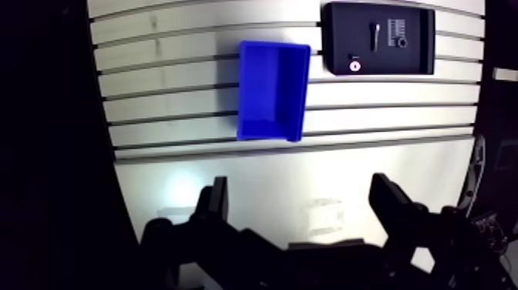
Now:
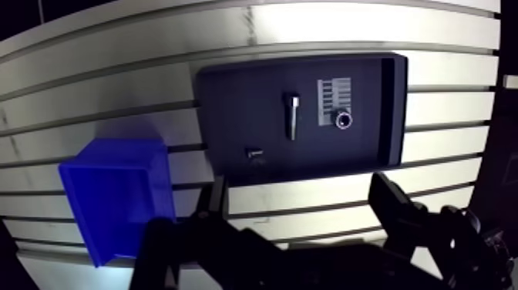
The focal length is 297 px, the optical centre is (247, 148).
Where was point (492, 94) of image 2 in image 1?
[482, 43]
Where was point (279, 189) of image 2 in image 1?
[363, 87]
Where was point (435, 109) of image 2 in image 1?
[449, 46]
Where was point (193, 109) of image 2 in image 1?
[318, 28]
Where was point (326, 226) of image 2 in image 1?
[389, 120]
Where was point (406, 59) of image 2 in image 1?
[434, 11]
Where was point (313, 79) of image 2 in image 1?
[386, 17]
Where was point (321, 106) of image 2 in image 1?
[389, 34]
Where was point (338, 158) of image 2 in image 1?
[398, 68]
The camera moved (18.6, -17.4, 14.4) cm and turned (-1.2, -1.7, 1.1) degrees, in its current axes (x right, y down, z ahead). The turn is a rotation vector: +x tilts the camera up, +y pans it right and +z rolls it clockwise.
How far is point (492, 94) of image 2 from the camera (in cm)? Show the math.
Same point in image 1: (482, 43)
Lens distortion: too large to triangulate
Depth ≈ 29.6 cm
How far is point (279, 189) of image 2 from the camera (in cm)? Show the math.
Same point in image 1: (363, 87)
Lens distortion: too large to triangulate
Depth ≈ 35.1 cm
